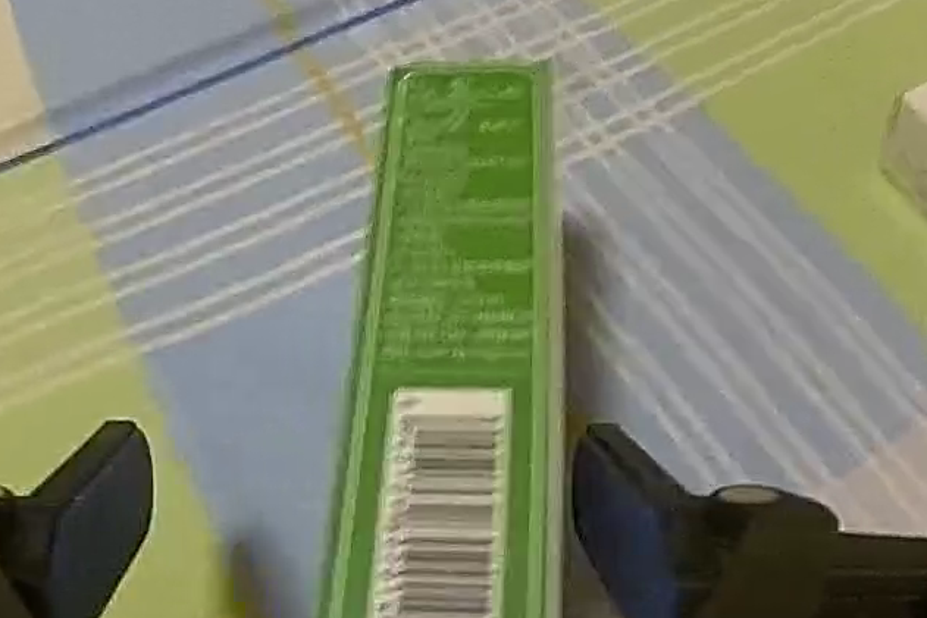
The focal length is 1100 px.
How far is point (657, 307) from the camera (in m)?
0.223
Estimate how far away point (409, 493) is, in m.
0.135
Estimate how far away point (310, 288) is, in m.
0.237
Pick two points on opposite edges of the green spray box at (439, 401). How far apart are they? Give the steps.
True size ~ 2.8 cm
Edges: (349, 399), (562, 406)
Size in the image = sqrt((562 - 349)**2 + (406 - 399)**2) = 213 px
